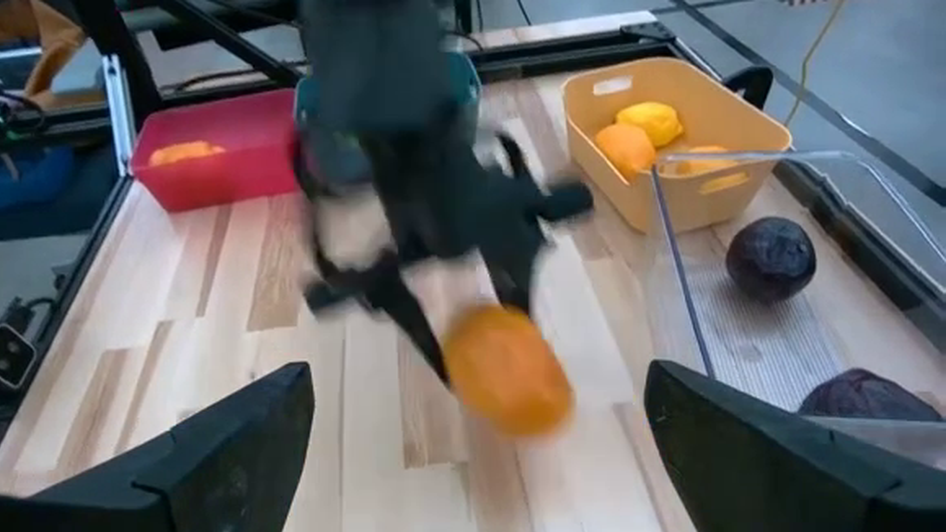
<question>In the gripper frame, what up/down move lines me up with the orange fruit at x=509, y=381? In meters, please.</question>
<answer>The gripper's vertical error to the orange fruit at x=509, y=381, expressed in its own frame, is 0.09 meters down.</answer>
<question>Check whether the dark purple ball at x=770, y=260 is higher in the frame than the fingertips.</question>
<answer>Yes.</answer>
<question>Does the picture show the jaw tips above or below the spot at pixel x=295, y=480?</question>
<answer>In the picture, the jaw tips are above the spot at pixel x=295, y=480.</answer>
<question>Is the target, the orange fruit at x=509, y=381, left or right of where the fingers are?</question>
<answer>It's right for the orange fruit at x=509, y=381.</answer>
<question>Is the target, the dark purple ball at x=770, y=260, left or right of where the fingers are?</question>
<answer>It's right for the dark purple ball at x=770, y=260.</answer>
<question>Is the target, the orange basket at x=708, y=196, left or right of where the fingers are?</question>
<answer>It's right for the orange basket at x=708, y=196.</answer>
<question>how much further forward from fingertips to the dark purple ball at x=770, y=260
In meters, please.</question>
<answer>0.29 meters more.</answer>
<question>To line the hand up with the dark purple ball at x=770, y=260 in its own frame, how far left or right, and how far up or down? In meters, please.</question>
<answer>Move 0.25 meters to the right and 0.06 meters down.</answer>
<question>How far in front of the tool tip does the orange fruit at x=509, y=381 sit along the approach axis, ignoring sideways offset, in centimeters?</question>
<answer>Around 17 centimeters to go.</answer>
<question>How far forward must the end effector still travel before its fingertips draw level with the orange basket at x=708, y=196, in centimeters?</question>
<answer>Something like 36 centimeters.</answer>
